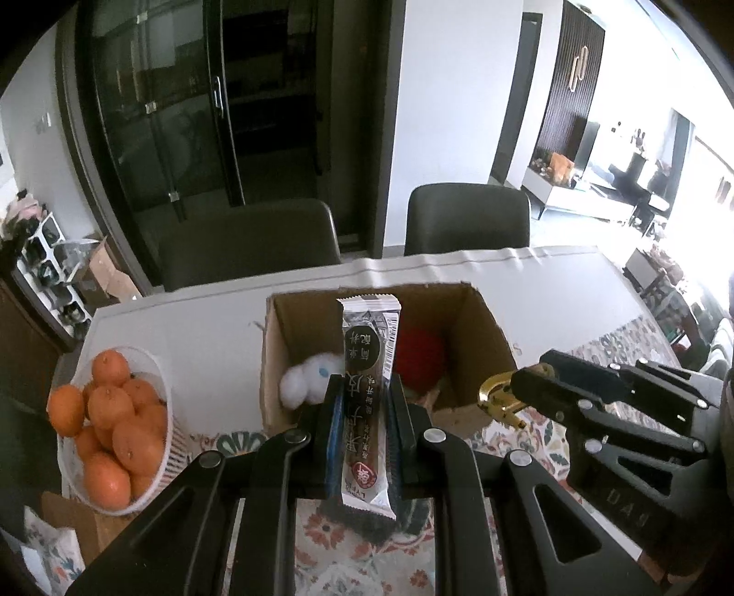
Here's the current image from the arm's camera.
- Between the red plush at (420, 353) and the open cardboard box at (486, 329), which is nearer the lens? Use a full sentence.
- Out of the open cardboard box at (486, 329) and the red plush at (420, 353), closest to the camera is the open cardboard box.
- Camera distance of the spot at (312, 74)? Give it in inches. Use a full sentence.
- From where the picture was taken, the spot at (312, 74) is about 37.8 in away.
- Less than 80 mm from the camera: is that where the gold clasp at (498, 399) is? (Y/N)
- N
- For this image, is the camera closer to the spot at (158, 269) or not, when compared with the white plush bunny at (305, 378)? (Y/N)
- N
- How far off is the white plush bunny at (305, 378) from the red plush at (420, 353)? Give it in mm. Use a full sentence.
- The estimated distance from the white plush bunny at (305, 378) to the red plush at (420, 353) is 144 mm.
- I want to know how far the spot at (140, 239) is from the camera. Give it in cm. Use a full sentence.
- The distance between the lens and the spot at (140, 239) is 122.8 cm.
